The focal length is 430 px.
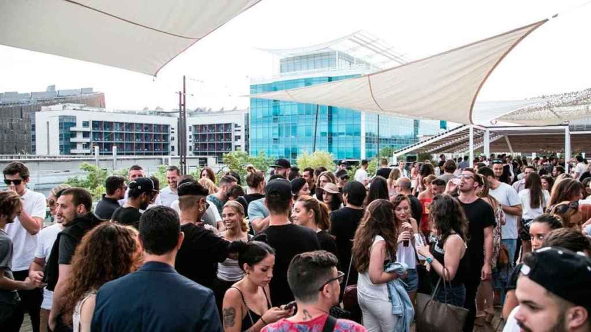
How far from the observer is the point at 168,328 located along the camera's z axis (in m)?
1.67

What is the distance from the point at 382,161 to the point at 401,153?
27.5 metres

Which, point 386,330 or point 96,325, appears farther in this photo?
point 386,330

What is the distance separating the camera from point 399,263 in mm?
3016

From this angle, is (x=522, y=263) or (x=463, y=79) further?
(x=463, y=79)

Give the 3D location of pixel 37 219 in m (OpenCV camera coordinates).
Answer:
(-2.33, 0.49, 3.86)

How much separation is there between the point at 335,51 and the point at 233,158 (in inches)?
1874

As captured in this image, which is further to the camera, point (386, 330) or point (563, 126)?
point (563, 126)

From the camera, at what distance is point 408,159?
43.2 meters

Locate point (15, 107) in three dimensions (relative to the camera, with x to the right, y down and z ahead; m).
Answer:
(-51.32, -10.75, 78.38)

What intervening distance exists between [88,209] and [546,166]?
13.8 m

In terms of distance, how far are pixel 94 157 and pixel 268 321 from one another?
64.6 m

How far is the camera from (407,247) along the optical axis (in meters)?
3.54

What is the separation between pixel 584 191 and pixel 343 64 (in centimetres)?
6485

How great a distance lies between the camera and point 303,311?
6.00ft

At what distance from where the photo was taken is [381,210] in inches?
122

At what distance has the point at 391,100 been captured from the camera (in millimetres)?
8367

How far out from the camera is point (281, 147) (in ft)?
208

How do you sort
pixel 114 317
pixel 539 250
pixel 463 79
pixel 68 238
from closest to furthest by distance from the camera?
1. pixel 539 250
2. pixel 114 317
3. pixel 68 238
4. pixel 463 79

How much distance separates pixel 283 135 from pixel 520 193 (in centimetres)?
5745

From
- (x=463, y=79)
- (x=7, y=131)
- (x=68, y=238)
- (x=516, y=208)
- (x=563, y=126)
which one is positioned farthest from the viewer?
(x=7, y=131)

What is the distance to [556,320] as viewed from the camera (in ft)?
4.25

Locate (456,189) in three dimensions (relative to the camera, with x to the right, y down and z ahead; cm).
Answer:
(209, 31, 554)
